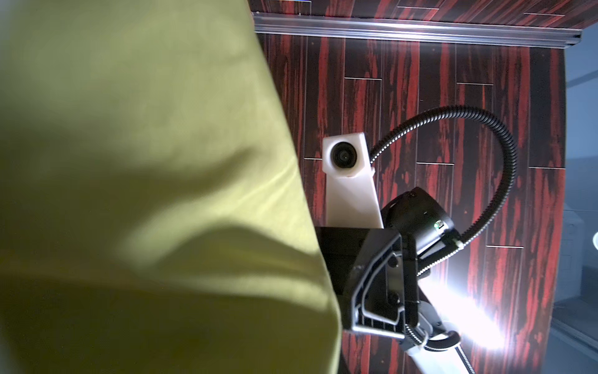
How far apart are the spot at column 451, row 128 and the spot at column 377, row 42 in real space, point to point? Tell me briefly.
Around 32.4 centimetres.

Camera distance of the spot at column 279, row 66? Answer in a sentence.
It's about 61.4 centimetres away.

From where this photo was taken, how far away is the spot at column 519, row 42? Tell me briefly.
Maybe 61.3 centimetres.

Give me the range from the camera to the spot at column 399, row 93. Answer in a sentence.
It's roughly 62.0 centimetres from the lens.

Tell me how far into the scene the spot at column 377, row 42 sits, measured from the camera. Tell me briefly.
Maybe 61.7 centimetres.

